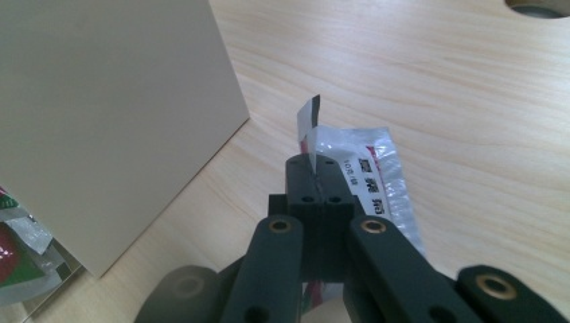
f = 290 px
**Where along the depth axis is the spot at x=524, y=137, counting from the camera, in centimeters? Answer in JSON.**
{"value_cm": 15.3}

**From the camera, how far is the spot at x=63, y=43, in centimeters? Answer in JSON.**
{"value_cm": 9.6}

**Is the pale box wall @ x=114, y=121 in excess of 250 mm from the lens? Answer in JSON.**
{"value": false}

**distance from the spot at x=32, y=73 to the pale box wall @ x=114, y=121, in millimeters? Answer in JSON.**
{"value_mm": 32}

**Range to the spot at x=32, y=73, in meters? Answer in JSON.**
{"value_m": 0.093}

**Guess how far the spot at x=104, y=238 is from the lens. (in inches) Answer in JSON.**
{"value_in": 5.5}

